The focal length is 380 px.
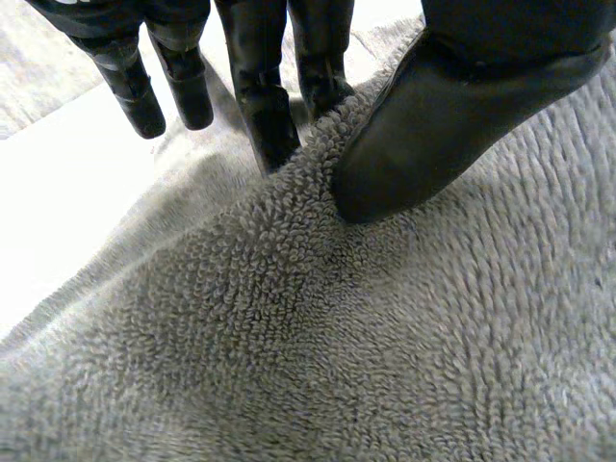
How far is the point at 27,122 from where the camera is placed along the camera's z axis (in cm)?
52.7

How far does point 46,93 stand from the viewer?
0.536m

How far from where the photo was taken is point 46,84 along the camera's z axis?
534 millimetres

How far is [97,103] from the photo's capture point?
477mm

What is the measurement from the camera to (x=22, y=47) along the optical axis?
0.506 metres

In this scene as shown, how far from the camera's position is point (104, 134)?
0.370 meters
